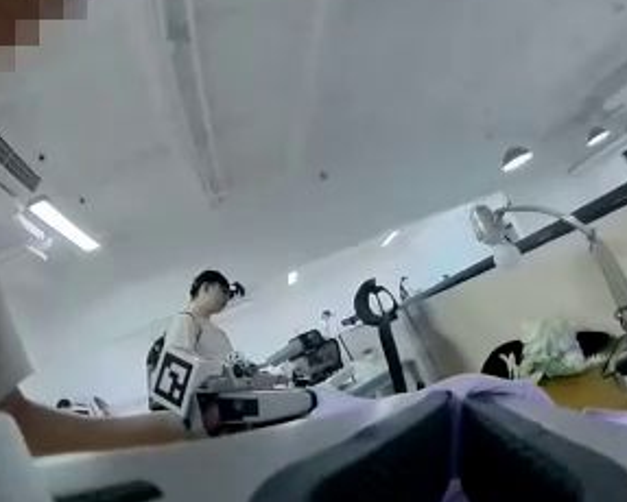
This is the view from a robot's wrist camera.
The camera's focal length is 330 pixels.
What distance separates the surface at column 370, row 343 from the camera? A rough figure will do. Roughly 227 centimetres from the viewpoint.
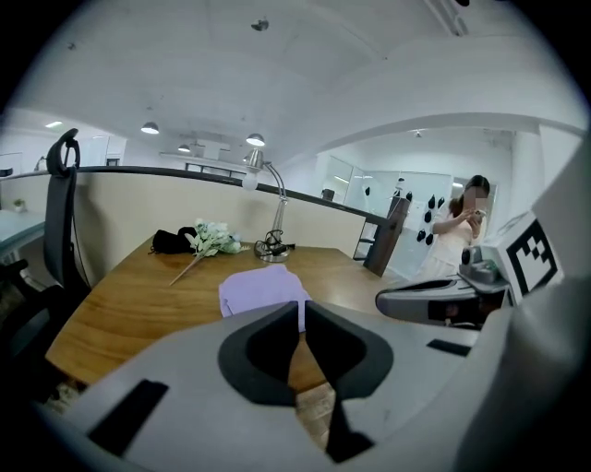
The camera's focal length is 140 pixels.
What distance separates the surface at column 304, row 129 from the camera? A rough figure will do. Roughly 317 centimetres from the viewpoint.
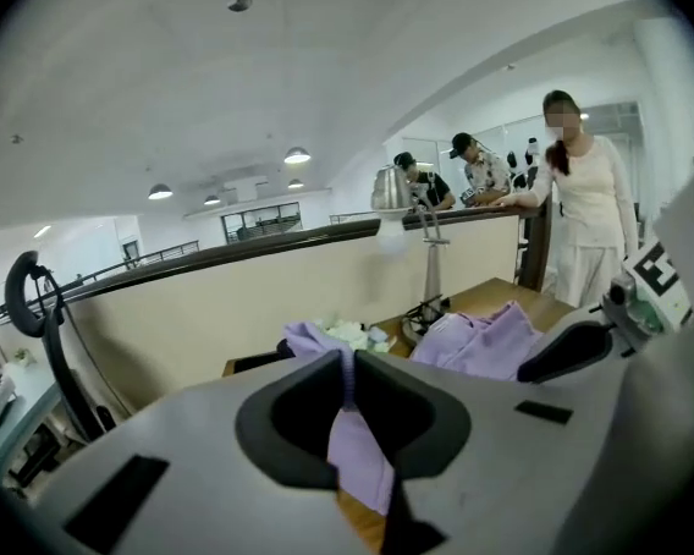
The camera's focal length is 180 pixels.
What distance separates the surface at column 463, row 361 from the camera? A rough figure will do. Roughly 33 centimetres from the viewpoint.
